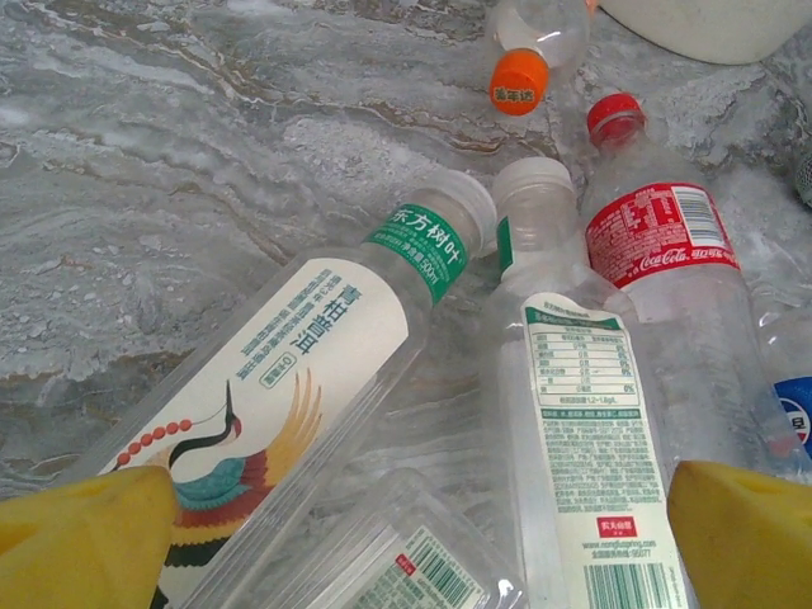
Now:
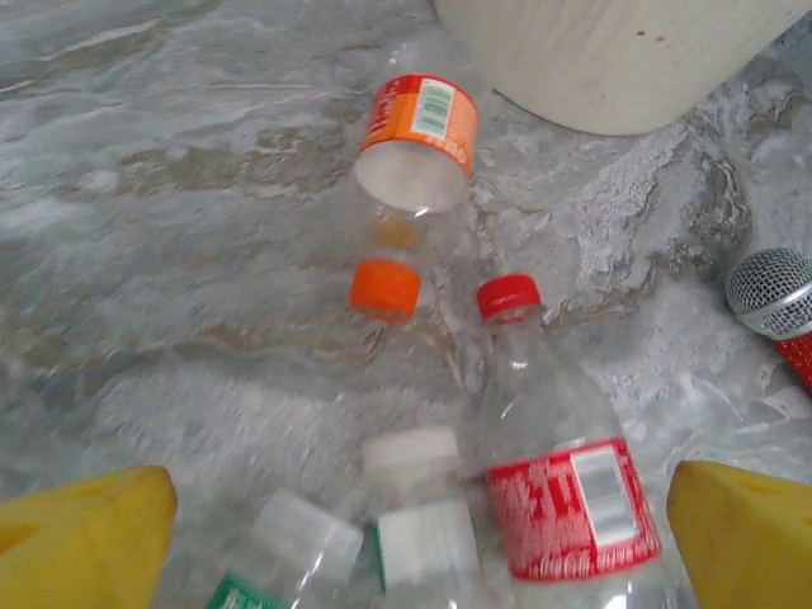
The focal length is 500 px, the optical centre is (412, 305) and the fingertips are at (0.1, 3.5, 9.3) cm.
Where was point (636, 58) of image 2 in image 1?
out of view
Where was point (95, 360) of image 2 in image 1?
[286, 102]
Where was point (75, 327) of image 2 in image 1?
[273, 79]
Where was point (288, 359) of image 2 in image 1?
[430, 138]
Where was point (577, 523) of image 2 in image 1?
[676, 230]
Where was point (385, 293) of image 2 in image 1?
[521, 69]
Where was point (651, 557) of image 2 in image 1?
[736, 268]
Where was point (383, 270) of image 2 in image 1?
[521, 54]
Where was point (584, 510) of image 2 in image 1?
[682, 221]
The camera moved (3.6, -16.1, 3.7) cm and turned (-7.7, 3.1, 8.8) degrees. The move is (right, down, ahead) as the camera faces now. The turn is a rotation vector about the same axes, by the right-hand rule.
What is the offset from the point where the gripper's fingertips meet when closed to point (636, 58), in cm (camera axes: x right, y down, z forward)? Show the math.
Match in image 1: out of view, so can't triangulate
Depth ≈ 26.6 cm
Right of the camera ≈ 12.1 cm
Down from the camera ≈ -13.3 cm
From the fingertips = (right, down, depth) − fingertips = (12.1, -13.3, 26.6) − (0.1, 3.5, 9.3) = (12.0, -16.8, 17.3) cm
Between the fingers? no
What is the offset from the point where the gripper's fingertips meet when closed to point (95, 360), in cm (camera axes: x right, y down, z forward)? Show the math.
Match in image 1: (286, 102)
Lens distortion: small
Corrected for the turn = (286, 102) rotated by (7.7, -3.1, -8.8) degrees = (210, 41)
Disparity in y = 41 − 360 = -319 px
Pixels from centre = 41 − 305 = -264 px
Depth = (focal length × move down − pixels from centre × move ahead) / disparity = (500 × (-16.1) − (-264) × 3.7) / (-319) = (-8050 − (-976.8)) / (-319) = -7073.2 / (-319) = 22.2 cm
Right of the camera = (x − centre x) × depth / focal length = (95 − 412) × 22.2 / 500 = -14.1 cm
Down from the camera = (y − centre y) × depth / focal length = (360 − 305) × 22.2 / 500 = 2.4 cm
From the fingertips = (right, down, depth) − fingertips = (-14.1, 2.4, 22.2) − (0.1, 3.5, 9.3) = (-14.2, -1.1, 12.9) cm
Between the fingers? no
